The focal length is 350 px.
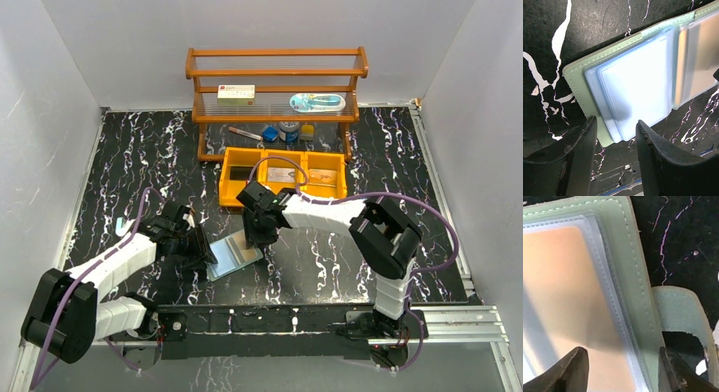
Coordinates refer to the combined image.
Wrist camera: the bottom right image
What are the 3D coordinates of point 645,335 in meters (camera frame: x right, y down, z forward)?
(0.011, 0.018, 0.151)

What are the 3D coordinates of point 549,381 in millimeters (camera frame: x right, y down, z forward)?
(-21, 25, 101)

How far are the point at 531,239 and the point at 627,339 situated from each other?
5.8cm

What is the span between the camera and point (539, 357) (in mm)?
178

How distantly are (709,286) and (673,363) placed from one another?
35 mm

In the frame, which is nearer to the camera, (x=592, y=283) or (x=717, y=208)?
(x=717, y=208)

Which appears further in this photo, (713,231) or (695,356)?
(695,356)

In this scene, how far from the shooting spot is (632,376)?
0.166m

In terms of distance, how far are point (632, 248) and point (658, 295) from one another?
0.022m

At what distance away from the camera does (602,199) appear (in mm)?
129

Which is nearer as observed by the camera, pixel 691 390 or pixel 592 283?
pixel 691 390

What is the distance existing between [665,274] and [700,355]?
4.1 centimetres

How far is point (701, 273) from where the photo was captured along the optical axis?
13.2 centimetres

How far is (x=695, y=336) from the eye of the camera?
146 millimetres

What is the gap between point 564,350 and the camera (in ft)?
0.557

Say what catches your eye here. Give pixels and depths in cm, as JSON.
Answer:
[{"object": "orange-tan credit card", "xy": [554, 298], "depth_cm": 15.5}]

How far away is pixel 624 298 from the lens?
14.5 centimetres

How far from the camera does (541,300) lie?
15.8 cm
